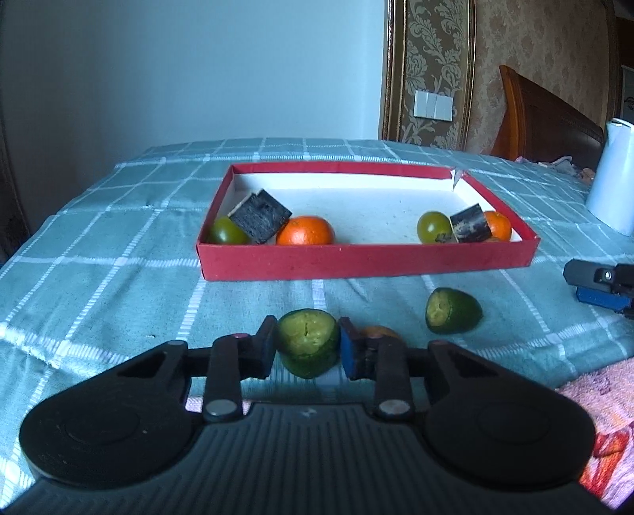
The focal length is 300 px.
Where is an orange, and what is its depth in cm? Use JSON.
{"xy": [302, 229], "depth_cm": 20.9}
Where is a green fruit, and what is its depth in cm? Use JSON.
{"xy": [452, 310], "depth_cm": 16.7}
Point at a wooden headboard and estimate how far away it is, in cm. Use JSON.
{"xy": [540, 127], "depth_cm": 99.0}
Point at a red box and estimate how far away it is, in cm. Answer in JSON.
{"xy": [373, 204], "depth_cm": 33.6}
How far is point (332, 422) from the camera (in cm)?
5.6
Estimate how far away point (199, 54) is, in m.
0.642
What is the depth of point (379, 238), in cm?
27.5
